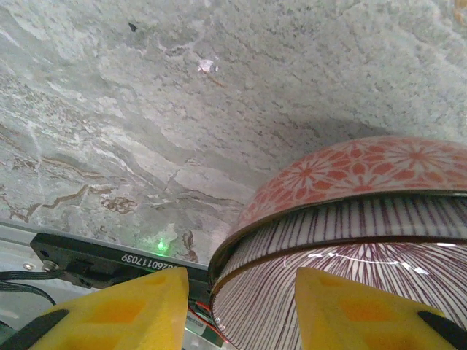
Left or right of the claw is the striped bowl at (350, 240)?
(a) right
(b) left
a
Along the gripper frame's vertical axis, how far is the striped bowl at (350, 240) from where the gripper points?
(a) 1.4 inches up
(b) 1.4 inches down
a
